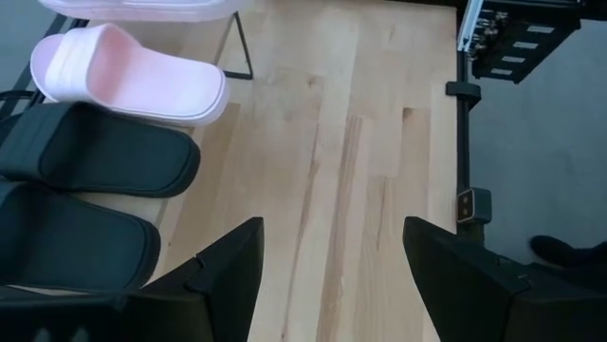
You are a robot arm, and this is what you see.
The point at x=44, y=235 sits 292 millimeters from the camera.
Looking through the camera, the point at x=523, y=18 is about 611 millimeters away.
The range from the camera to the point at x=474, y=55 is 746 millimeters.
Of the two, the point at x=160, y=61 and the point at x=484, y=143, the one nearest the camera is the point at x=160, y=61.
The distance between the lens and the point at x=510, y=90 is 1534 millimeters.
